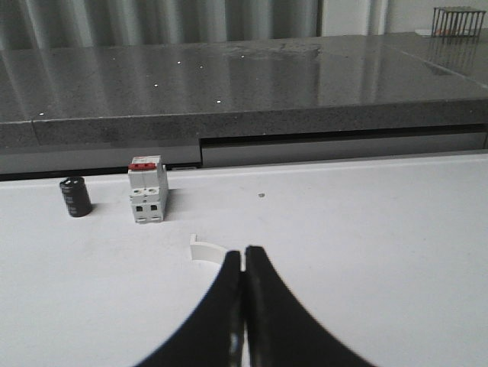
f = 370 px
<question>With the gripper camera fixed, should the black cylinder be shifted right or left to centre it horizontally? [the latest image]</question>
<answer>Right</answer>
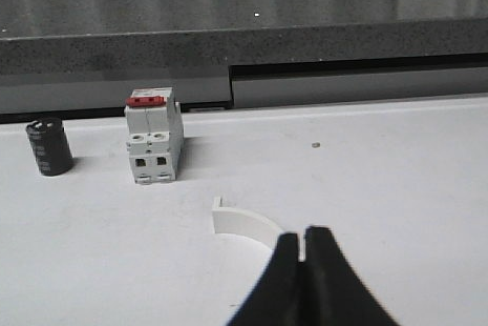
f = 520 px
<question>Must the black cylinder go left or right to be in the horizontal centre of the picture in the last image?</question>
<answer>Right</answer>
